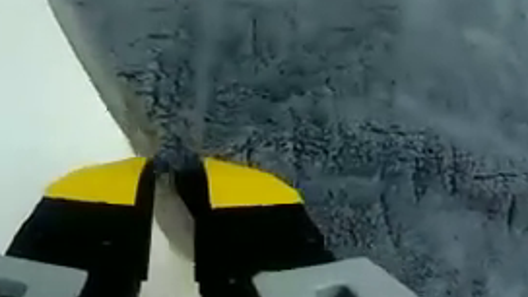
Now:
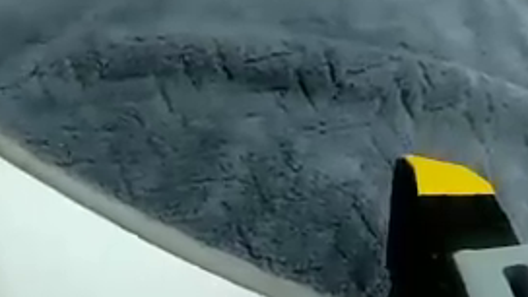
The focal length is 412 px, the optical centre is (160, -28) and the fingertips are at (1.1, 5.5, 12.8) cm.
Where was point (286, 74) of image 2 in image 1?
[503, 199]
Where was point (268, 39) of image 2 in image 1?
[499, 154]
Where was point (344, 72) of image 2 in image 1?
out of view
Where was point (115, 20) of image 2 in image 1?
[348, 89]
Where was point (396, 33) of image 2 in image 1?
out of view
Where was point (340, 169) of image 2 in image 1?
out of view
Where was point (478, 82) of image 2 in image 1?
out of view
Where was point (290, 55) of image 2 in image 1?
[514, 178]
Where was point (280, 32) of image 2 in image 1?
[505, 140]
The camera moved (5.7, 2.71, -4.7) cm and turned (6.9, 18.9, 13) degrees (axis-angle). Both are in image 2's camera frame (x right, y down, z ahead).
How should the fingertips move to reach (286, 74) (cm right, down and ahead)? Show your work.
In image 1: (503, 199)
Lens distortion: too large to triangulate
Depth ≈ 18.1 cm
Right of the camera ≈ 5.9 cm
Down from the camera ≈ 4.8 cm
Offset = (right, down, depth) − fingertips = (5.9, 4.8, 18.1) − (1.1, 5.5, 12.8) = (4.8, -0.7, 5.3) cm
Between the fingers? no
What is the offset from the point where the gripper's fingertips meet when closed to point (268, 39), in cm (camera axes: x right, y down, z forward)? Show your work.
In image 1: (499, 154)
Lens distortion: too large to triangulate
Depth ≈ 19.8 cm
Right of the camera ≈ 5.4 cm
Down from the camera ≈ 3.4 cm
Offset = (right, down, depth) − fingertips = (5.4, 3.4, 19.8) − (1.1, 5.5, 12.8) = (4.3, -2.1, 7.0) cm
Between the fingers? no
